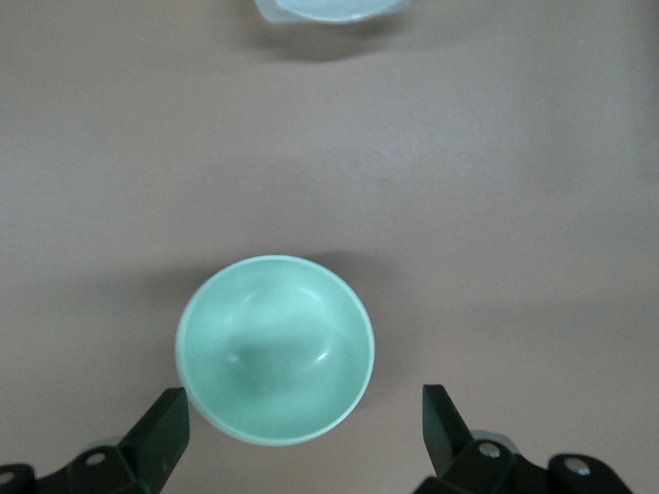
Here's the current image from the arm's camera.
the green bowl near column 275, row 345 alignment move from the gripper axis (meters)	left 0.032, down 0.033
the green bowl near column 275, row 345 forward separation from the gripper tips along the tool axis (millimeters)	146
